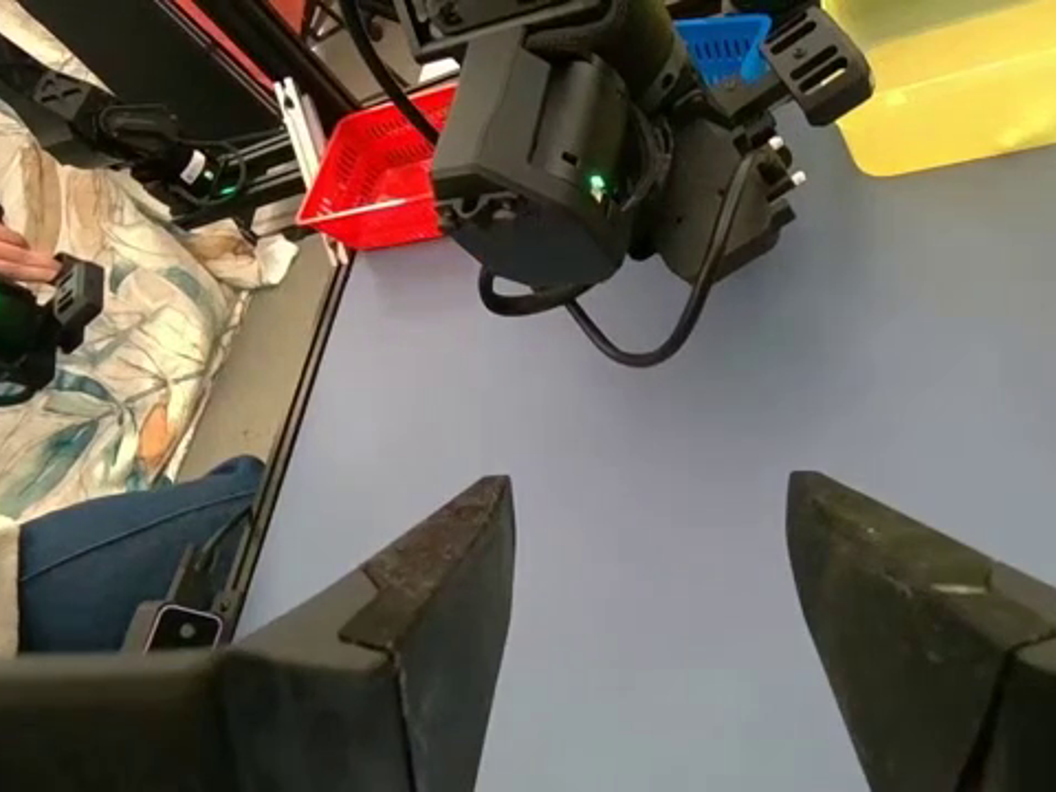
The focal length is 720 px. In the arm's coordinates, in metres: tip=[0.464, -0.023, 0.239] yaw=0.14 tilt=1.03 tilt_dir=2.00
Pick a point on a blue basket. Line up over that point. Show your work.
Blue basket: pixel (722, 40)
Where the gripper would land: (864, 736)
Offset right in the image ≈ 0.009 m, ignoring height (the point only appears left of the landing spot because of the viewpoint)
Offset up in the image ≈ 0.389 m
Image right, in the arm's axes = (cos(yaw), sin(yaw)) = (cos(0.14), sin(0.14)) = (0.990, 0.140)
Image up, in the arm's axes = (-sin(yaw), cos(yaw)) = (-0.140, 0.990)
Move = offset right × image right + offset up × image up = 0.009 × (0.990, 0.140) + 0.389 × (-0.140, 0.990) = (-0.046, 0.386) m
Target = tip + move = (0.464, -0.023) + (-0.046, 0.386) = (0.418, 0.363) m
Length of the move = √((-0.046)² + 0.386²) = 0.389 m
Lined up before the move (within 0.02 m)? 0.389 ≥ 0.02, so no
